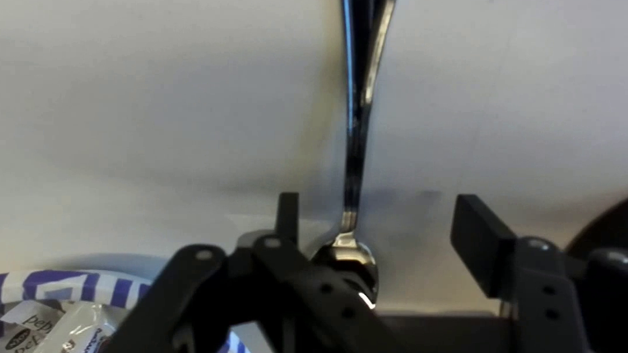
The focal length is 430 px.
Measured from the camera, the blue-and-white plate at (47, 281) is 5.8 inches away.
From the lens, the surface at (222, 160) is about 6.6 inches away.
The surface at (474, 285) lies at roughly 8.6 inches from the camera.
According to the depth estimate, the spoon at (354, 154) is 6.6 inches from the camera.
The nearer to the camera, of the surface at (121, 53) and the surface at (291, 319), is the surface at (291, 319).
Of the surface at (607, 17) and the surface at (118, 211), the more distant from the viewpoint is the surface at (118, 211).
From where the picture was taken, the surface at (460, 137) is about 6.7 inches away.
